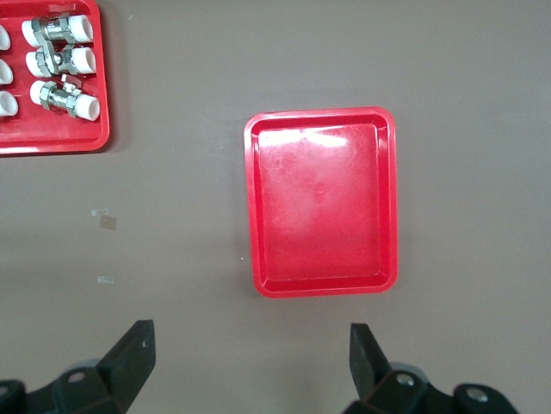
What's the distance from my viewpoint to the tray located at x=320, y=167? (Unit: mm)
Approx. 615 mm.
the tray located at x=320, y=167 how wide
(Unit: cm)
Approx. 26.2 cm.
